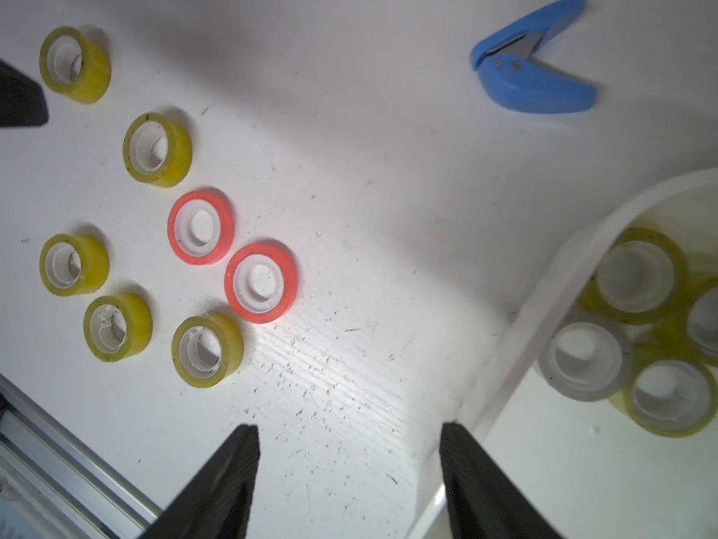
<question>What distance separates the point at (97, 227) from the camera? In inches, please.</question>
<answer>The camera is separated from the point at (97, 227) by 9.5 inches.</answer>
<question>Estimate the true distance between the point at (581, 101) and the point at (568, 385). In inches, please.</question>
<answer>Taking depth into account, the point at (581, 101) and the point at (568, 385) are 5.7 inches apart.</answer>
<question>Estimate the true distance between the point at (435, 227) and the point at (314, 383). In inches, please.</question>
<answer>A straight line from the point at (435, 227) to the point at (314, 383) would be 5.2 inches long.</answer>
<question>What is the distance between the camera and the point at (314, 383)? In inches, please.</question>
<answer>The camera's distance to the point at (314, 383) comes out to 8.6 inches.</answer>
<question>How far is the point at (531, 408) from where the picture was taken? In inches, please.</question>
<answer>In camera coordinates, the point at (531, 408) has a depth of 7.6 inches.</answer>
